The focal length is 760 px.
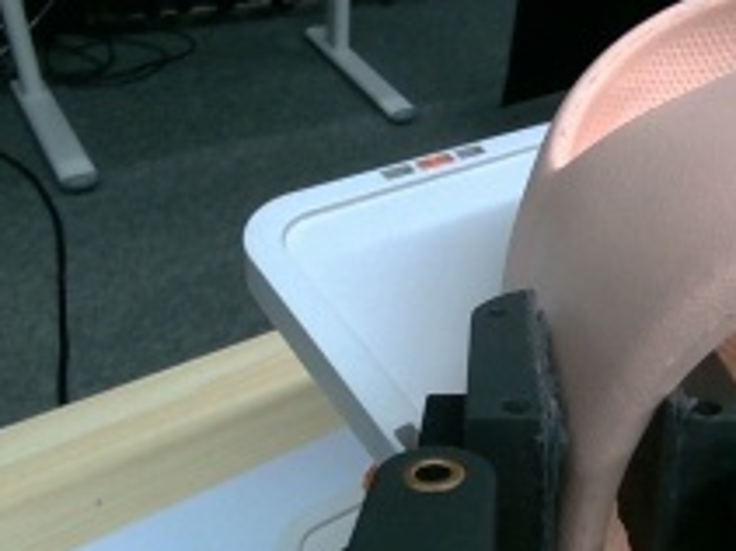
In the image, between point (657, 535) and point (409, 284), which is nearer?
point (657, 535)

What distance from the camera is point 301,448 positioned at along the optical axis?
0.361 metres

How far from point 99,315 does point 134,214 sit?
0.275 meters

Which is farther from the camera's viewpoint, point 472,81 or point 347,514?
point 472,81

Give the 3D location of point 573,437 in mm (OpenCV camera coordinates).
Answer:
(23, 18, 80)

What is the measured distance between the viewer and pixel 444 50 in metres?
2.226

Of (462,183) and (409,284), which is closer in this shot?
(409,284)

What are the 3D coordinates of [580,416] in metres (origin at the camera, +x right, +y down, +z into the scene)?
(0.023, 0.016, 0.081)

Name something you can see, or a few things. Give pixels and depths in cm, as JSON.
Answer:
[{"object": "wooden strip", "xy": [33, 479], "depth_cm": 37.1}]

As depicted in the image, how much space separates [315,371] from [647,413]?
4.35 inches

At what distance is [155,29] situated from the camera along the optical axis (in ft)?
7.150

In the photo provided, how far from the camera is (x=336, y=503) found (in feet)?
1.067

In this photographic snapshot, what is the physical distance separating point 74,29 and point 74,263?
91.2 cm

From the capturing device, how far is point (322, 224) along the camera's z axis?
0.209m

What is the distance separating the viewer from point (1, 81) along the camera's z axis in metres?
1.922

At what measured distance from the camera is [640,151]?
0.309 feet

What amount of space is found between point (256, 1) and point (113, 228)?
103.3cm

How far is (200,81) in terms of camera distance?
1.993 meters
